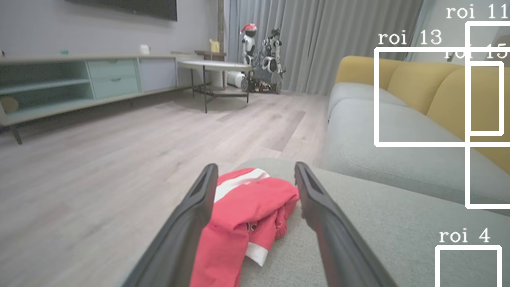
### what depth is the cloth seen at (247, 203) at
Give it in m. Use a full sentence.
Along the camera's viewing axis, the cloth seen at (247, 203) is 0.26 meters out.

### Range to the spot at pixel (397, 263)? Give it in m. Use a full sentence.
Measured from the camera, the spot at pixel (397, 263) is 0.24 meters away.

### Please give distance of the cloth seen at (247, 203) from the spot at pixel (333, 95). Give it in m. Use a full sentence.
The distance from the cloth seen at (247, 203) to the spot at pixel (333, 95) is 2.09 meters.

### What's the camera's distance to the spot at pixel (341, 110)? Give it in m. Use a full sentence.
Measured from the camera, the spot at pixel (341, 110) is 1.18 meters away.

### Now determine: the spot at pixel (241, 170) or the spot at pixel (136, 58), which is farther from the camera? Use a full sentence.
Out of the spot at pixel (241, 170) and the spot at pixel (136, 58), the one further from the camera is the spot at pixel (136, 58).

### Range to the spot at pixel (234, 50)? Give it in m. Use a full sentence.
The camera sees the spot at pixel (234, 50) at a depth of 3.78 meters.

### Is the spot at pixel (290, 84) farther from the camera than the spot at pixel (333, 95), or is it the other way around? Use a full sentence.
Comparing how far the spot at pixel (290, 84) and the spot at pixel (333, 95) are from the camera, the farther is the spot at pixel (290, 84).

